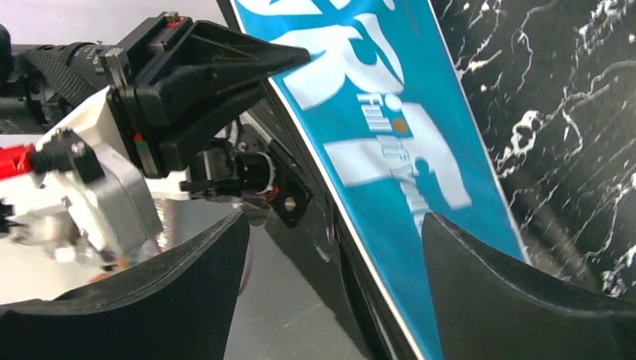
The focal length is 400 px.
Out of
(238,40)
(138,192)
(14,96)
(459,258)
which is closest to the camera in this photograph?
(459,258)

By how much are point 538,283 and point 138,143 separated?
7.98 inches

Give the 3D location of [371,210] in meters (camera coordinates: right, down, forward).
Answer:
(0.035, 0.020, 0.254)

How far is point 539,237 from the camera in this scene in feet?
1.180

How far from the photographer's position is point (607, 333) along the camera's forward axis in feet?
0.151

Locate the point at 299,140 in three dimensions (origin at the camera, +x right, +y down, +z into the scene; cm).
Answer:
(-1.2, -2.6, 26.0)

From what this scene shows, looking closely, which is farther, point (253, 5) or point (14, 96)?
point (253, 5)

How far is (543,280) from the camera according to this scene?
81mm

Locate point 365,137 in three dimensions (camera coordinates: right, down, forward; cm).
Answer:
(3.4, -3.0, 27.8)

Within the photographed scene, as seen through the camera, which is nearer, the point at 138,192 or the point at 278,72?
the point at 138,192

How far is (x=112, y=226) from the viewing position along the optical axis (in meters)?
0.176

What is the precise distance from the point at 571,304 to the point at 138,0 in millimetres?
752

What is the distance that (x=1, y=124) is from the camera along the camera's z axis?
240mm

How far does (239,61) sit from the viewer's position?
0.835 feet

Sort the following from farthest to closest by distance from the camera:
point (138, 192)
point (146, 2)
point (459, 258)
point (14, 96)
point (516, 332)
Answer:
point (146, 2), point (14, 96), point (138, 192), point (459, 258), point (516, 332)

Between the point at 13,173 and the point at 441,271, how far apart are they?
17.1 cm

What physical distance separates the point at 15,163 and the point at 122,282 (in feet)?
0.389

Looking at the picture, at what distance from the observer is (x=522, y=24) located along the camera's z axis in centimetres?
36.4

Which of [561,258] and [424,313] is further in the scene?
[561,258]

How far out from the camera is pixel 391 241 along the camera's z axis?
25.2 cm

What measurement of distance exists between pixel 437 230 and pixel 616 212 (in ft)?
0.934

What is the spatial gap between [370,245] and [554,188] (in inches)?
8.23

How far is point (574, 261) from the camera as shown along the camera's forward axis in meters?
0.339
